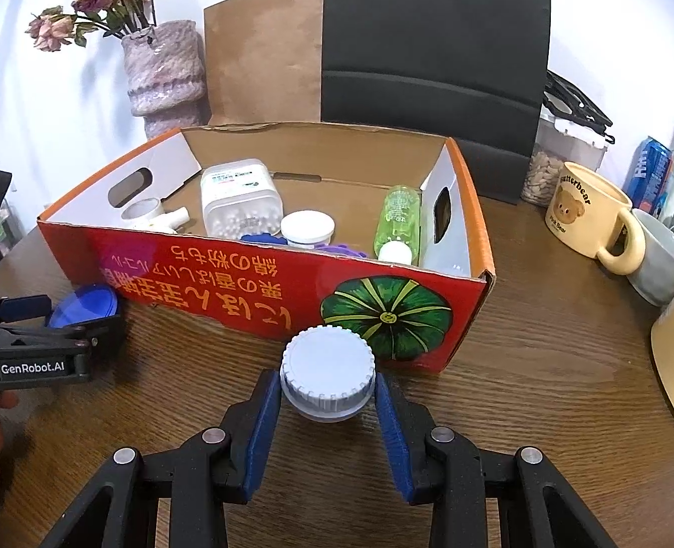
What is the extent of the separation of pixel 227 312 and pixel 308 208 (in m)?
0.153

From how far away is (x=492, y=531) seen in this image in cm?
8.7

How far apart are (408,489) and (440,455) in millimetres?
13

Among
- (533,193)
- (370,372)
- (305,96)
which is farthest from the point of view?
(305,96)

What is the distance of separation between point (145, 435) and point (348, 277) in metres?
0.130

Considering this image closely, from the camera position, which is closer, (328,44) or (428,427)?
(428,427)

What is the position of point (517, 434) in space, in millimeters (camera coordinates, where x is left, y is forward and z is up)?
(-95, 124, -81)

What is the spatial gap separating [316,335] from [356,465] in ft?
0.205

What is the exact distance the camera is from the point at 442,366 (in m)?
0.148

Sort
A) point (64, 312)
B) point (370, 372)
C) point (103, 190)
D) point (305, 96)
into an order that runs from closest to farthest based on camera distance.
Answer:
point (370, 372)
point (64, 312)
point (103, 190)
point (305, 96)

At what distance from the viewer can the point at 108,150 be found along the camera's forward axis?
21.94 inches

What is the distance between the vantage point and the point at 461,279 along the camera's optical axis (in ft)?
0.359

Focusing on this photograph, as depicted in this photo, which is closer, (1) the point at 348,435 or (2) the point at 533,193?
(1) the point at 348,435

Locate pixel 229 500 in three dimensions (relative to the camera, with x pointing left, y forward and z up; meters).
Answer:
(0.026, 0.057, -0.055)

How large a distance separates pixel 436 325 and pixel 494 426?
67 millimetres

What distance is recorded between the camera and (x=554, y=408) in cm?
13.2

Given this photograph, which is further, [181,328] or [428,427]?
[181,328]

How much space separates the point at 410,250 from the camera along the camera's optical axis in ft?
0.647

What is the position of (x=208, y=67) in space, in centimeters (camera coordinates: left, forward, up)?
(19.5, 36.9, 32.6)

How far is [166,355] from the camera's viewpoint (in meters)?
0.158

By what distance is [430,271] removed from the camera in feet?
0.366

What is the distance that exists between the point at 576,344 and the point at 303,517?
20.5cm

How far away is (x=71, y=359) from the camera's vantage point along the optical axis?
10.2 cm
